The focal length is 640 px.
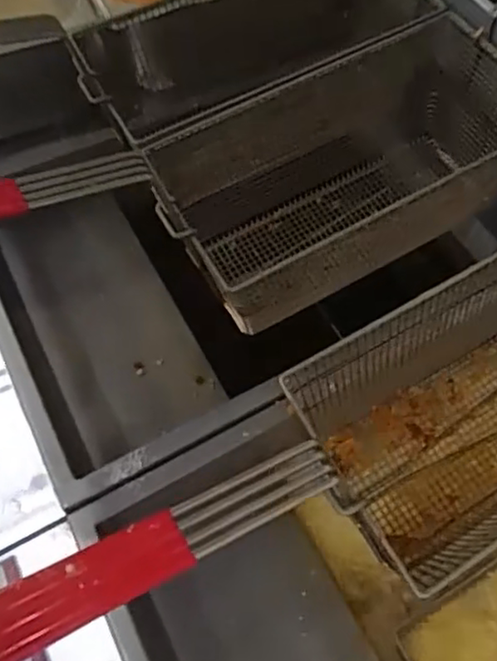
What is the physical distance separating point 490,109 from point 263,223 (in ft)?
0.846

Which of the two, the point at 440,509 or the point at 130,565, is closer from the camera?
the point at 130,565

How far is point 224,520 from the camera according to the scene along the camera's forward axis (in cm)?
31.6

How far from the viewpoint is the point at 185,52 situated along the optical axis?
35.97 inches

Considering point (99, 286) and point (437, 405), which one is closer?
point (437, 405)

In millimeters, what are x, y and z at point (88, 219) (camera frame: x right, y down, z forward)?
(-185, -131, 750)

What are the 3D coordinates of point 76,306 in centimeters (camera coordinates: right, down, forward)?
(-19.3, -3.0, 73.1)

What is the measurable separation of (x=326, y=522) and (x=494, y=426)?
196 millimetres

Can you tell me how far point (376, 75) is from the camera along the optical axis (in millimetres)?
689

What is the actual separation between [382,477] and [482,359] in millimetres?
147

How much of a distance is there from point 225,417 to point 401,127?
39.2cm

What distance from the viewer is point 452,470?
21.50 inches

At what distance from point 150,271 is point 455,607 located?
47.6 cm

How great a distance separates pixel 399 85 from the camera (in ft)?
2.245

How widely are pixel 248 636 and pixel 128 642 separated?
0.385 feet

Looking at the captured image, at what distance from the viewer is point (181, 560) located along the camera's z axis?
30.2cm

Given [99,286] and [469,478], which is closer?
[469,478]

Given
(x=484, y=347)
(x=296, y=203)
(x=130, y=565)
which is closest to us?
(x=130, y=565)

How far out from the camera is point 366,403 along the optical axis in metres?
0.576

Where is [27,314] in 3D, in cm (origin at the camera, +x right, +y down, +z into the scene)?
(-24.1, -2.0, 71.9)

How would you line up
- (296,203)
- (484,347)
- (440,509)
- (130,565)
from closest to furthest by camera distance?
(130,565) → (440,509) → (484,347) → (296,203)

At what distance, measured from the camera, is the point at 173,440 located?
0.576 metres

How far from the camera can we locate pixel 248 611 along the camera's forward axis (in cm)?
57.4
